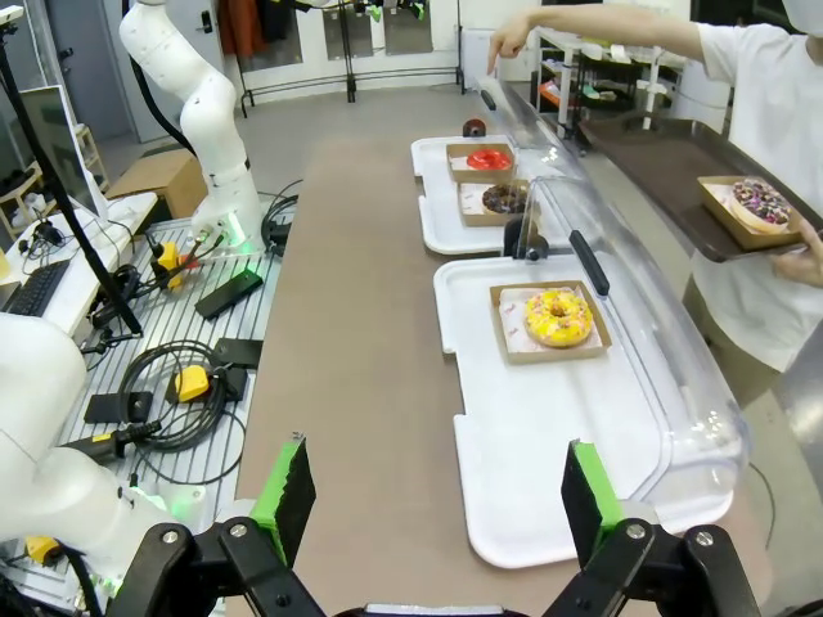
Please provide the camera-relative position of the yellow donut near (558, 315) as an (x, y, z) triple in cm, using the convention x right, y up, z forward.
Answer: (19.9, 0.7, 61.6)
